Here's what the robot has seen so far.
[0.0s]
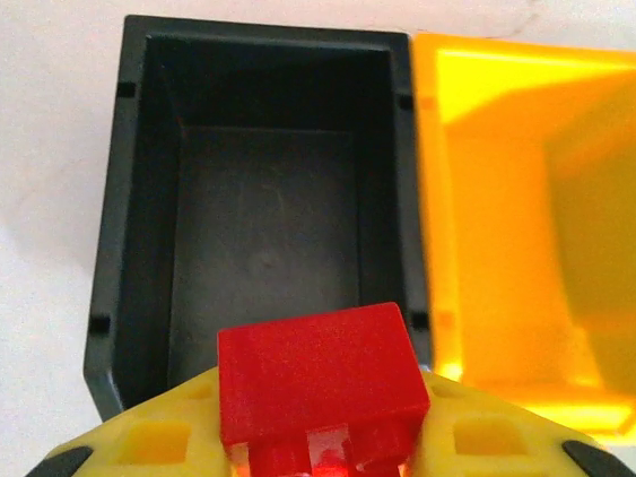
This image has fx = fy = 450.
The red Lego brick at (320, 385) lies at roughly 3 inches from the camera.
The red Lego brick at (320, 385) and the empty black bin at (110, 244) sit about 5 inches from each other.
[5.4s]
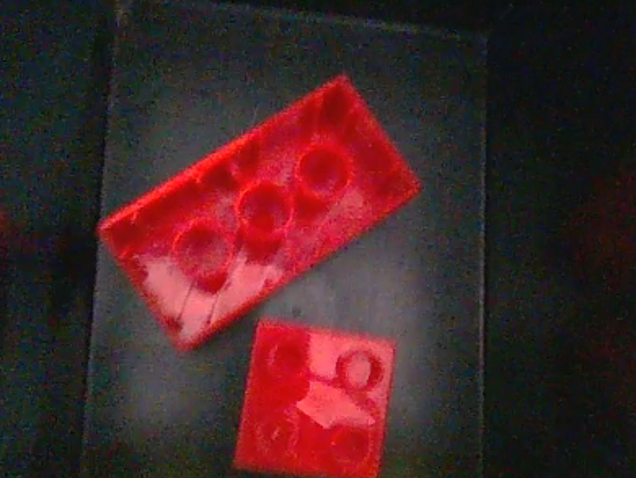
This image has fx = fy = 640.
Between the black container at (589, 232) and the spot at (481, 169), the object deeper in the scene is the spot at (481, 169).
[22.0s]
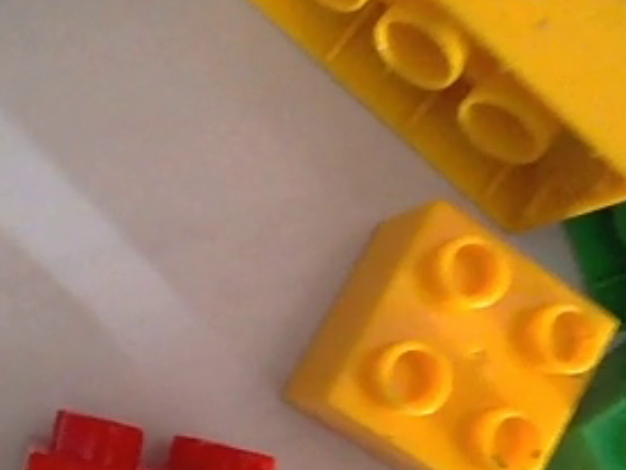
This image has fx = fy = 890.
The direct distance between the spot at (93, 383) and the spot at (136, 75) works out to 2 inches.
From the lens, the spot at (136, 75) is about 5 inches away.
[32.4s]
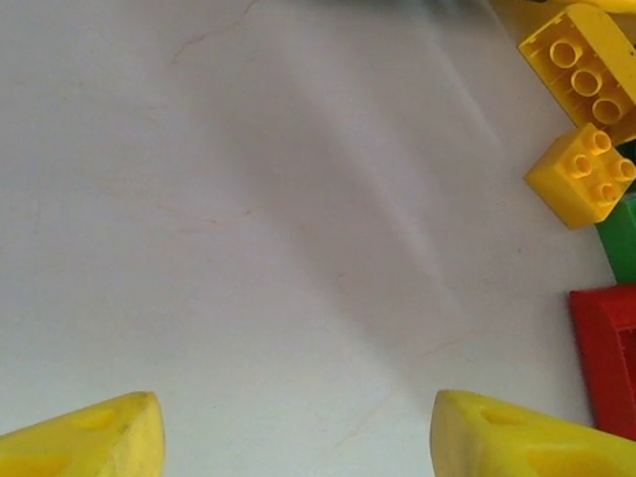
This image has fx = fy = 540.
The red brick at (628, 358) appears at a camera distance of 9 inches.
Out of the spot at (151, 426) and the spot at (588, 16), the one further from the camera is the spot at (588, 16).
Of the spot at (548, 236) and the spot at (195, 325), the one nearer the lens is the spot at (195, 325).
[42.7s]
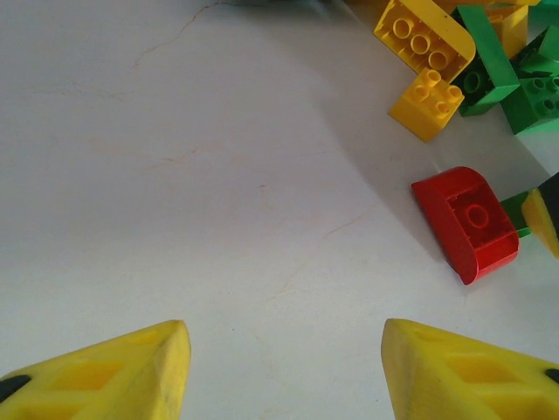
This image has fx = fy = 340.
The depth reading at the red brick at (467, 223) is 7 inches.
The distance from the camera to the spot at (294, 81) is 9 inches.
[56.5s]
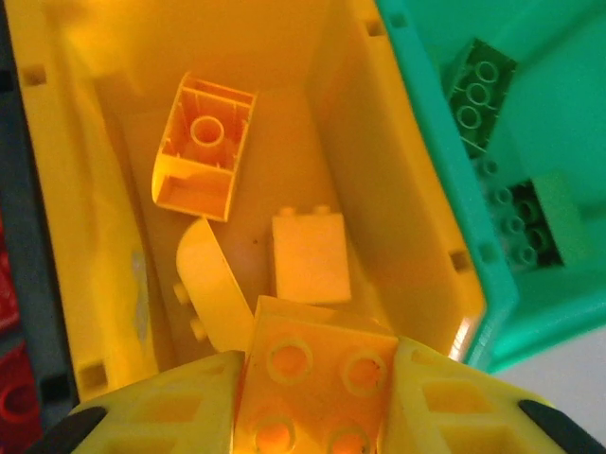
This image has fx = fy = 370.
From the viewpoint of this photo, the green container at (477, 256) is 5 inches away.
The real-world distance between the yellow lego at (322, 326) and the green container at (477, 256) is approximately 3 inches.
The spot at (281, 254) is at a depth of 6 inches.
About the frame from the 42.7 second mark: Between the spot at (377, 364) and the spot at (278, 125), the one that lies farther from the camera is the spot at (278, 125).
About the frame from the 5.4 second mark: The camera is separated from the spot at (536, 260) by 5 inches.
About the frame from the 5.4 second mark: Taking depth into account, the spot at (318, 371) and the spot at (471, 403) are 2 inches apart.
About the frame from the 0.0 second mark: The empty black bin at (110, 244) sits 6 inches from the camera.
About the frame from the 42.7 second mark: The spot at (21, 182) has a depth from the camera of 7 inches.
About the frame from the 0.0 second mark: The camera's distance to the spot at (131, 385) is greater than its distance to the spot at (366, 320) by 4 inches.
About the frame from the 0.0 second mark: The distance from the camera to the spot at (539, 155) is 11 inches.
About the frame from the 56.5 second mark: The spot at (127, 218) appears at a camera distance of 6 inches.
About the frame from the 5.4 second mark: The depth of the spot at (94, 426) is 6 inches.
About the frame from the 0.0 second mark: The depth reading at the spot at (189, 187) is 9 inches.
